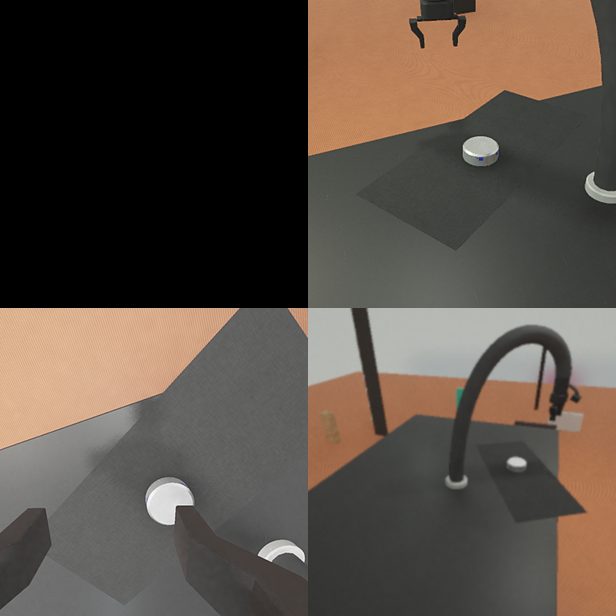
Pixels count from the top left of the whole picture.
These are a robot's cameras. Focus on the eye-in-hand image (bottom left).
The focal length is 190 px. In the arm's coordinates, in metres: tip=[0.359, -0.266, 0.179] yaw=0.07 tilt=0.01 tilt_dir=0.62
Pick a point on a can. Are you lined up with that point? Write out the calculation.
Can: at (167, 499)
Going straight down, the gripper lands at: (123, 440)
Offset right in the picture ≈ 0.075 m
Offset up in the picture ≈ -0.098 m
Picture right, in the arm's axes = (cos(yaw), sin(yaw)) = (cos(0.07), sin(0.07)) = (0.998, 0.070)
Picture up, in the arm's axes = (-sin(yaw), cos(yaw)) = (-0.070, 0.998)
Move = offset right × picture right + offset up × picture up = 0.075 × (0.998, 0.070) + (-0.098) × (-0.070, 0.998) = (0.082, -0.093) m
Target = tip + move = (0.359, -0.266) + (0.082, -0.093) = (0.441, -0.359) m
Length of the move = √(0.082² + (-0.093)²) = 0.124 m
Lined up (within 0.02 m)? 0.124 ≥ 0.02, so no
